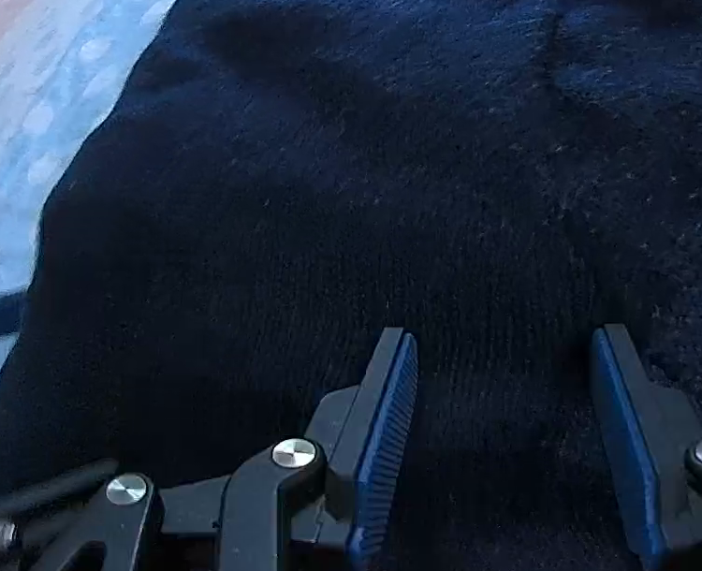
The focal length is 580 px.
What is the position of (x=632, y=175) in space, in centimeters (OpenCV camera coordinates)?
(6.0, -2.3, 11.1)

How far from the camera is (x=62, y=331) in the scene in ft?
0.526

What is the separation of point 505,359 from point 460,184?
4.1cm

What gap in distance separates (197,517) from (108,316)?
9.4 centimetres

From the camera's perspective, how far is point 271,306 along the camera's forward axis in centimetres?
13.5

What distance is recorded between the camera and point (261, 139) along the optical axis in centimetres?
15.4

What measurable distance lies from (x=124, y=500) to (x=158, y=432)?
0.234 feet

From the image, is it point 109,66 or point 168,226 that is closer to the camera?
point 168,226

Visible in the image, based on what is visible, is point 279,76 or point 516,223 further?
point 279,76

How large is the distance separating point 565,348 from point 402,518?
49mm

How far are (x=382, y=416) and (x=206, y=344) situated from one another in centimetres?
6.6

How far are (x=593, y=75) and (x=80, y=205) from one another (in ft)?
0.515

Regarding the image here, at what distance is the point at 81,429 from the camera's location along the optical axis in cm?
14.9

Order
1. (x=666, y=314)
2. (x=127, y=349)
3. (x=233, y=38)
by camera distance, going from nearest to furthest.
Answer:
(x=666, y=314) < (x=127, y=349) < (x=233, y=38)

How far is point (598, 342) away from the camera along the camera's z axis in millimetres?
95

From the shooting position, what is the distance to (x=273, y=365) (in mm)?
131

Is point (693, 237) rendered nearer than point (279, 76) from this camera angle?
Yes

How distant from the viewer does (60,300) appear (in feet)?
0.537

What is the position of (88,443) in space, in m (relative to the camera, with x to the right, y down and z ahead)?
(-0.076, 0.046, 0.148)

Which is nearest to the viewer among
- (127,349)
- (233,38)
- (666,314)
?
(666,314)

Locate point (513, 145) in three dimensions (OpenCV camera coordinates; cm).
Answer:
(3.6, -3.2, 12.4)

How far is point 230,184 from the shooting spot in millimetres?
151

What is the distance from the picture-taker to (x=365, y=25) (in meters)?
0.160
